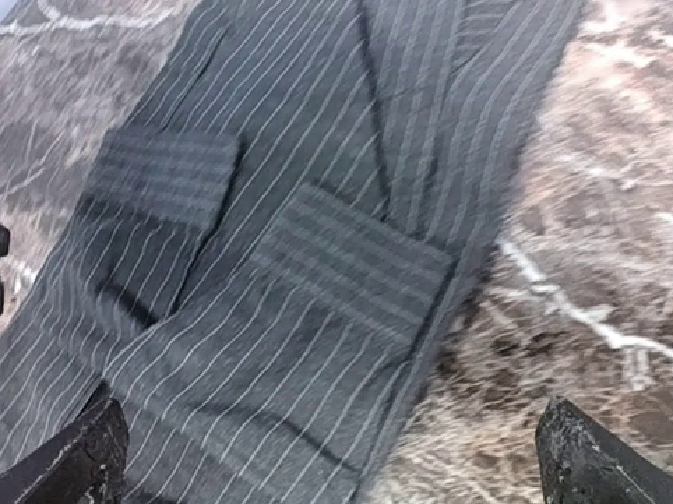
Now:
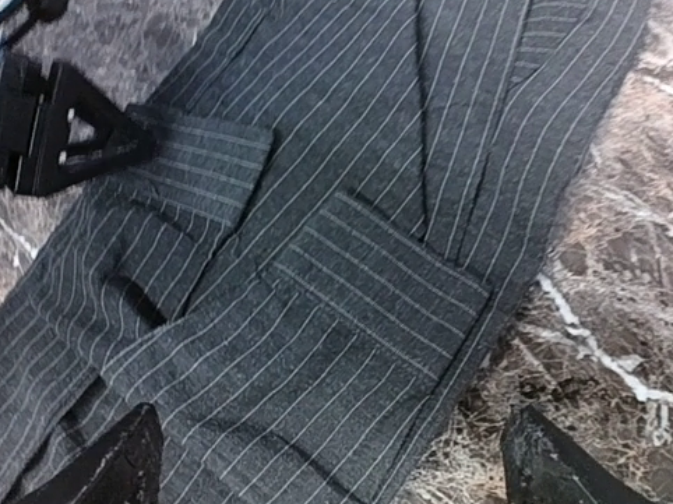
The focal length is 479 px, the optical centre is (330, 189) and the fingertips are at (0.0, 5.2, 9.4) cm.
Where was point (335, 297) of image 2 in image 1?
[307, 280]
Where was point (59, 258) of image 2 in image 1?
[56, 278]
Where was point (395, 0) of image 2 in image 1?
[341, 3]
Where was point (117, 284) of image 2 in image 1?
[111, 292]
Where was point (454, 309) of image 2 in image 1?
[420, 279]
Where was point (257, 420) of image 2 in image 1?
[249, 402]
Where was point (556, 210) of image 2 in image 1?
[508, 176]
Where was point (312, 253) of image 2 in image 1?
[283, 242]
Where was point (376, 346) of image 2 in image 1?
[350, 321]
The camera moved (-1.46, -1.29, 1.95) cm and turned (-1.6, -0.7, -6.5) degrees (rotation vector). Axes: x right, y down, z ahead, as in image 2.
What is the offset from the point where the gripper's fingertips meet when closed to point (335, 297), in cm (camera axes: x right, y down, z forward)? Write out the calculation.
In image 1: (307, 280)
Lens distortion: small
Without the rotation = (307, 280) rotated by (1.6, 0.7, 6.5) degrees = (304, 263)
Disparity in y = 263 - 297 = -34 px
Pixels from centre = 263 - 189 = 74 px
Depth = (focal length * move down - pixels from centre * move ahead) / disparity = (479 * (-1.29) - 74 * 1.95) / (-34) = (-617.91 - 144.3) / (-34) = -762.21 / (-34) = 22.4 cm
Right of the camera = (x - centre x) * depth / focal length = (335 - 330) * 22.4 / 479 = 0.2 cm
Down from the camera = (y - centre y) * depth / focal length = (297 - 189) * 22.4 / 479 = 5.1 cm
From the fingertips = (right, down, depth) - fingertips = (0.2, 5.1, 22.4) - (0.0, 5.2, 9.4) = (0.2, -0.1, 13.0) cm
If I closed now, would that point be between the fingertips? no
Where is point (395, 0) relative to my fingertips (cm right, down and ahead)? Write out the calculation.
In image 1: (341, 3)
Lens distortion: too large to triangulate
Estimated depth: about 27.0 cm
Right of the camera: about 3.9 cm
Down from the camera: about -11.3 cm
From the fingertips = (right, down, depth) - fingertips = (3.9, -11.3, 27.0) - (0.0, 5.2, 9.4) = (3.9, -16.5, 17.6) cm
If I closed now, would that point be between the fingertips? no
